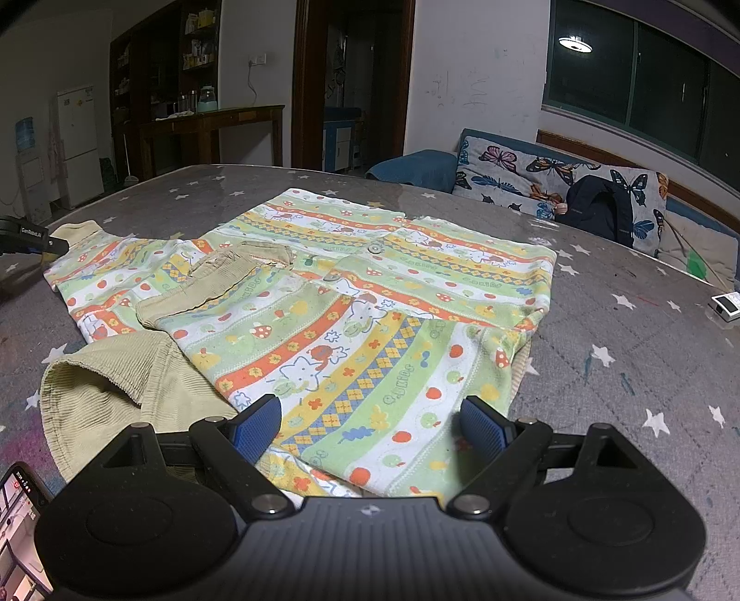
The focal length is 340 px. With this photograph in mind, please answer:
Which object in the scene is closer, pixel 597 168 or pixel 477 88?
pixel 597 168

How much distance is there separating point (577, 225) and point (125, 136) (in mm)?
4437

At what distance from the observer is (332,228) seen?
35.4cm

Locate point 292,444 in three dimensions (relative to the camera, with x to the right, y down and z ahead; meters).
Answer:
(-0.033, 0.053, 0.136)

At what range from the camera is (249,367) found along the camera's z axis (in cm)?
16.8

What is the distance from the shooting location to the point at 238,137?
7.512 feet

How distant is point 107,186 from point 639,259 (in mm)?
4602

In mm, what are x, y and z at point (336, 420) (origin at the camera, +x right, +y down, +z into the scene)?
(-15, 45, 151)

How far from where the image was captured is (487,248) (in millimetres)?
327

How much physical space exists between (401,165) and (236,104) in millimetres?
1831

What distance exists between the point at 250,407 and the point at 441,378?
0.102 meters

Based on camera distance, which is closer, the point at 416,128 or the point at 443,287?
the point at 443,287

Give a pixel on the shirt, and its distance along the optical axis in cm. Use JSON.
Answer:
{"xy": [370, 296], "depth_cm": 24.8}

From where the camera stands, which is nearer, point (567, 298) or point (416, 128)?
point (567, 298)

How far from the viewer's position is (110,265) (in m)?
0.266

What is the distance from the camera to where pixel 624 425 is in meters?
0.155

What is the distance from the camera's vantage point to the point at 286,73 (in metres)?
1.903

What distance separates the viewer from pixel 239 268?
24.3 centimetres
